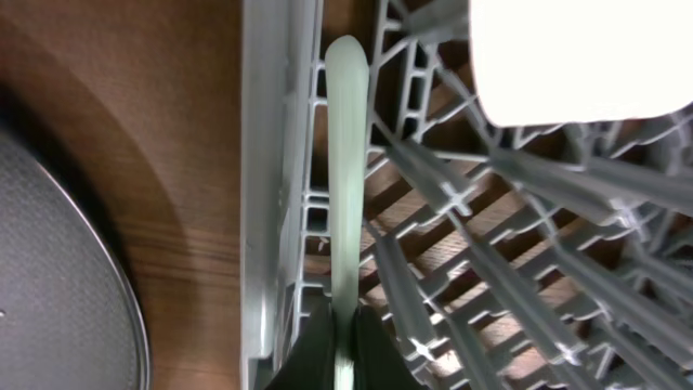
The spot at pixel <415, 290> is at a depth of 143 millimetres.
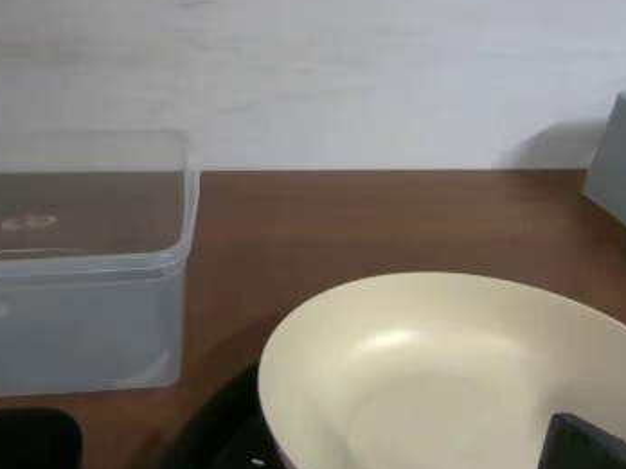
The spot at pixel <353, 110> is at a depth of 614 millimetres.
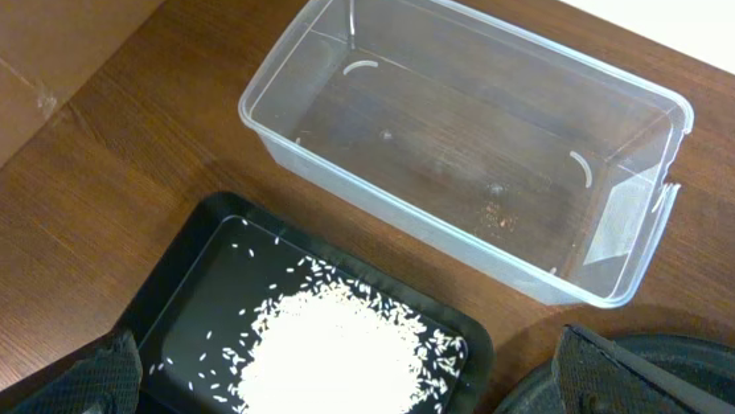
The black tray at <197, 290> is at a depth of 381 millimetres.
